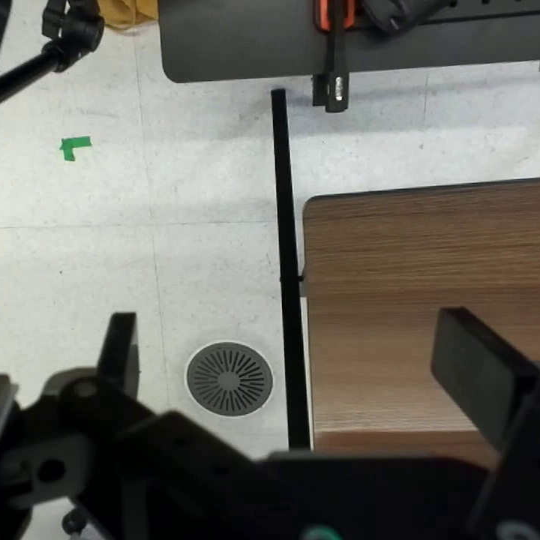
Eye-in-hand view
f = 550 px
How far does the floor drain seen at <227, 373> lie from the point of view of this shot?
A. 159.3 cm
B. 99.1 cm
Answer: A. 159.3 cm
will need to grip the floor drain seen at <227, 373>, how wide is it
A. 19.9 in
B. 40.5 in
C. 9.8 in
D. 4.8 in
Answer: C. 9.8 in
